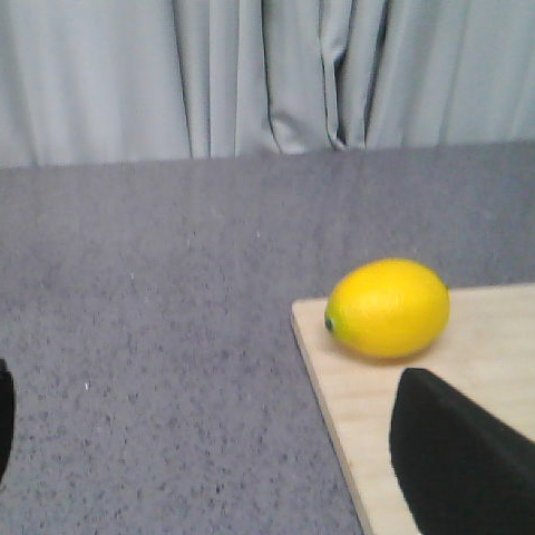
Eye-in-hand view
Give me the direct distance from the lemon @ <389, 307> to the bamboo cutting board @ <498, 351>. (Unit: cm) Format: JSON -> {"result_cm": 10}
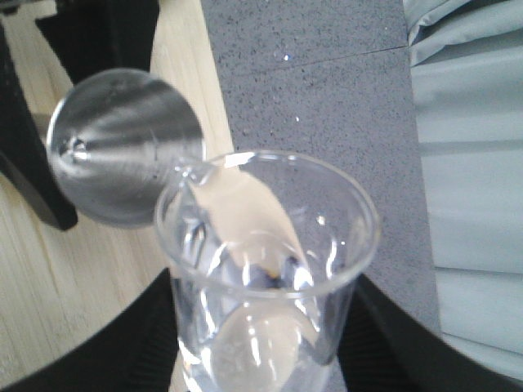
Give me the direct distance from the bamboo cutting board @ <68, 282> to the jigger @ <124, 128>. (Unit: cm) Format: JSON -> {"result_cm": 15}
